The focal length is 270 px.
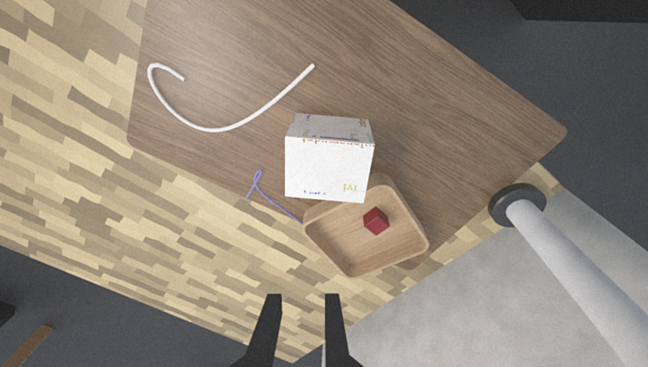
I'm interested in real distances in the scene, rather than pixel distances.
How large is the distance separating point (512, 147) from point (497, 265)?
0.332m

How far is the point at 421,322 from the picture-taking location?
712mm

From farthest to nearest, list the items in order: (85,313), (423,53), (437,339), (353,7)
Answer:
(85,313), (437,339), (423,53), (353,7)

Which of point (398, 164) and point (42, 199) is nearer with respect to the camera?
point (398, 164)

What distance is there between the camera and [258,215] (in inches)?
21.41

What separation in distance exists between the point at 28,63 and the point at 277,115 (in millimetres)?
384

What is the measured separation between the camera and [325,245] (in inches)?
21.80

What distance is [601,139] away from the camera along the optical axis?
3.519 ft

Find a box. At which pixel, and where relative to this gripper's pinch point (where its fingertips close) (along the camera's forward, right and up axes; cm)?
(328, 157), offset (20.9, 1.7, 10.0)

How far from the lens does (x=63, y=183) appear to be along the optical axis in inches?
20.68

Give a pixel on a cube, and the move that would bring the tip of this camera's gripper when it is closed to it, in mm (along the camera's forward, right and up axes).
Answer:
[376,221], offset (342, 107, -4)

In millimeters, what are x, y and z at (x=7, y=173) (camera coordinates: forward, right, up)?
(519, -620, 19)

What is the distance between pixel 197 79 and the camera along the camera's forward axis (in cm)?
40.5

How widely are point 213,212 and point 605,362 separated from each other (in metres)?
0.709

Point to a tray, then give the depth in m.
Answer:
(356, 241), 0.563 m

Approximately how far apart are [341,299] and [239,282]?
262 millimetres

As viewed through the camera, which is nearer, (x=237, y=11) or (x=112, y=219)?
(x=237, y=11)

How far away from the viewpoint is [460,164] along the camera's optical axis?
459 mm

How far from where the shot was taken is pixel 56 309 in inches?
77.15

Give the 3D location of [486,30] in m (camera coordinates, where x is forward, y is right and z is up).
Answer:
(0.894, 0.547, 0.514)
